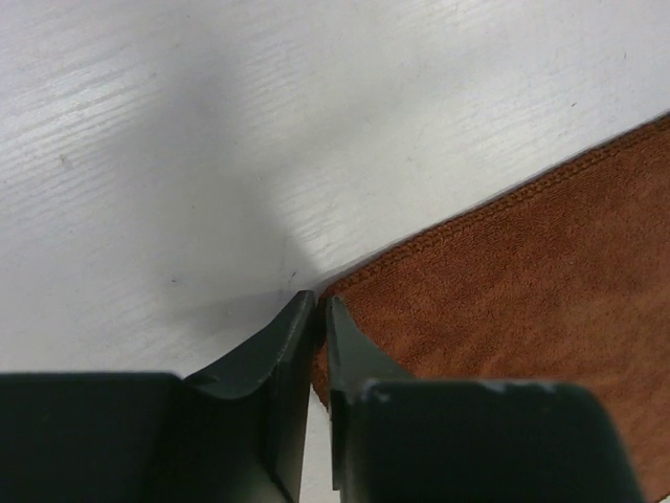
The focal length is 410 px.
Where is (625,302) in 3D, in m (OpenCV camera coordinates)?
(0.151, 0.024, 0.210)

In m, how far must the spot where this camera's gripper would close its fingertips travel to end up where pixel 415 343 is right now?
0.053

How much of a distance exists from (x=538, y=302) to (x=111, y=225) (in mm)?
178

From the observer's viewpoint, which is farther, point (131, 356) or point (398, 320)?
point (398, 320)

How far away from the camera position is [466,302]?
0.178m

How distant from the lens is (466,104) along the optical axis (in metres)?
0.144

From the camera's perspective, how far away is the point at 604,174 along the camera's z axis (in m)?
0.174

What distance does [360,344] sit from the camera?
96 mm

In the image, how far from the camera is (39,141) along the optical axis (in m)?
0.110

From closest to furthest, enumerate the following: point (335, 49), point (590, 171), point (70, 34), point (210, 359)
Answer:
point (70, 34)
point (335, 49)
point (210, 359)
point (590, 171)

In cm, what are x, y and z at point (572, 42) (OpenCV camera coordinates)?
(8.7, -7.8, 14.8)

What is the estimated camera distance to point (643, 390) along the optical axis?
247 mm

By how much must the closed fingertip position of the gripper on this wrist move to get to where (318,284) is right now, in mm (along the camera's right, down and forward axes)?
(0, -7, 4)

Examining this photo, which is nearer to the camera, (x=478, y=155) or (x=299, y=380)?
(x=299, y=380)

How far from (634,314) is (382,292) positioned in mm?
152

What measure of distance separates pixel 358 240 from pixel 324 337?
41 mm

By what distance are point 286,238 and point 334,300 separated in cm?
2.7

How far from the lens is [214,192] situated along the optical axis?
12.9 cm

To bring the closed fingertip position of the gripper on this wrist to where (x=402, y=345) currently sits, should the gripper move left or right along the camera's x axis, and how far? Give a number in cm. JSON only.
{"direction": "right", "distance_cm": 3.5}

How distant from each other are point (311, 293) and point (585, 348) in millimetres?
160

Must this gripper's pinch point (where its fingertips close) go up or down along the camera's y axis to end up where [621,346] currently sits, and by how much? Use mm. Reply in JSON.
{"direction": "down", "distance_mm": 32}

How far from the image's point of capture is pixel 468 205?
16.1cm

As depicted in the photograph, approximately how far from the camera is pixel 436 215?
158 mm

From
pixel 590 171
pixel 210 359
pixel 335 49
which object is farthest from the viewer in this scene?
pixel 590 171

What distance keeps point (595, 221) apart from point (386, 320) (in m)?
0.105

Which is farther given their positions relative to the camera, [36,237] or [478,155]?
[478,155]

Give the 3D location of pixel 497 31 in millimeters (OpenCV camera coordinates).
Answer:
(56, -76, 138)
